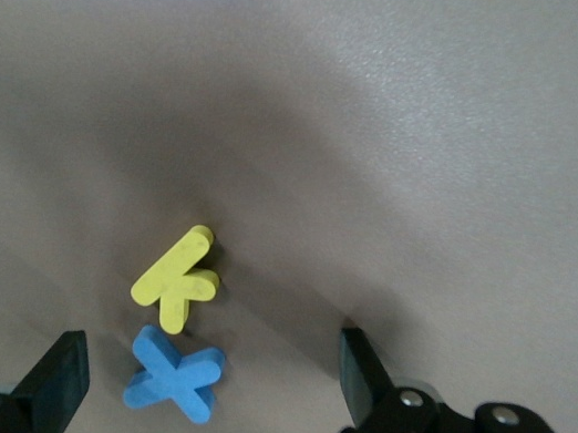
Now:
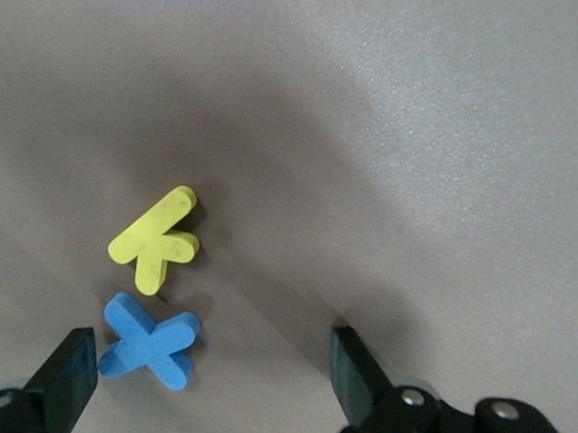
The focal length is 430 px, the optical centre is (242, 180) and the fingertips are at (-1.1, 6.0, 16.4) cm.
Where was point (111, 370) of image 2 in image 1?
[137, 401]
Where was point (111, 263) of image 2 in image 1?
[134, 302]
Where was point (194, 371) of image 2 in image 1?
[219, 401]
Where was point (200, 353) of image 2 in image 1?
[222, 382]
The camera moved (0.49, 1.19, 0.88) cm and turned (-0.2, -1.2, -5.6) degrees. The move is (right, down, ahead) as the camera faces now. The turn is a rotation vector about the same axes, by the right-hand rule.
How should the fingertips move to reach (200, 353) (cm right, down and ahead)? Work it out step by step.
In image 1: (222, 382)
Lens distortion: small
Without the rotation = (222, 382) rotated by (0.2, 1.2, 5.6) degrees = (212, 377)
Shift in y = 377 - 353 = 24 px
Pixels from centre = 377 - 180 = 197 px
Depth = (focal length * move down - pixels from centre * move ahead) / shift = (430 * 1.19 - 197 * 0.88) / 24 = (511.7 - 173.36) / 24 = 338.34 / 24 = 14.1 cm
Right of the camera = (x - centre x) * depth / focal length = (200 - 242) * 14.1 / 430 = -1.4 cm
Down from the camera = (y - centre y) * depth / focal length = (353 - 180) * 14.1 / 430 = 5.7 cm
From the fingertips = (right, down, depth) - fingertips = (-1.4, 5.7, 14.1) - (-1.1, 6.0, 16.4) = (-0.3, -0.3, -2.3) cm
Would closing now pinch that exact spot? yes
